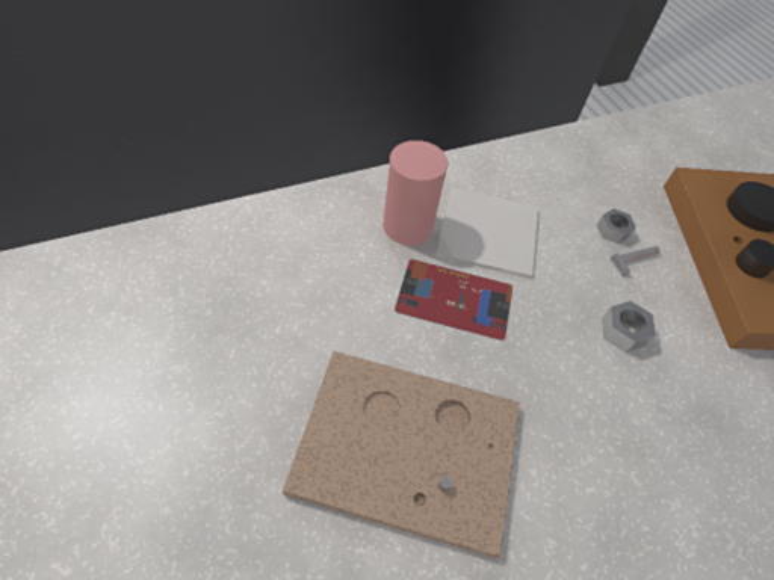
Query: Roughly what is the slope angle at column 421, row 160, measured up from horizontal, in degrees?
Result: 0
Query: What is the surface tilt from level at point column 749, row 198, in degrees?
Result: 1
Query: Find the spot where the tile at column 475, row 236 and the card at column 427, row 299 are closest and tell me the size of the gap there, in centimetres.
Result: 0.9
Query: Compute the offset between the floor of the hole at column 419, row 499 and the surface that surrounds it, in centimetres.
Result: 0.5
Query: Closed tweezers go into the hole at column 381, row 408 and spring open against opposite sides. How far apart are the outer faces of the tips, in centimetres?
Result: 2.4
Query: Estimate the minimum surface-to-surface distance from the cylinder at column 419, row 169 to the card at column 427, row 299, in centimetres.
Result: 1.5
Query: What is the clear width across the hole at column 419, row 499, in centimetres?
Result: 0.8
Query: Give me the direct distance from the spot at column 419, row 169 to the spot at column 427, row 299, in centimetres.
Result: 9.8
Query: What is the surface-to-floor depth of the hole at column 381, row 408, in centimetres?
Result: 0.3
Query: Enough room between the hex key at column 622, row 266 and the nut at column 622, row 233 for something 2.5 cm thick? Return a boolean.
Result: false
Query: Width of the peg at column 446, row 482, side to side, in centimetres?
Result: 0.7
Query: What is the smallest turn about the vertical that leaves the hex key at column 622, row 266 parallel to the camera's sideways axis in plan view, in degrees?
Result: 19
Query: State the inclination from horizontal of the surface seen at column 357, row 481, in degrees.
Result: 0
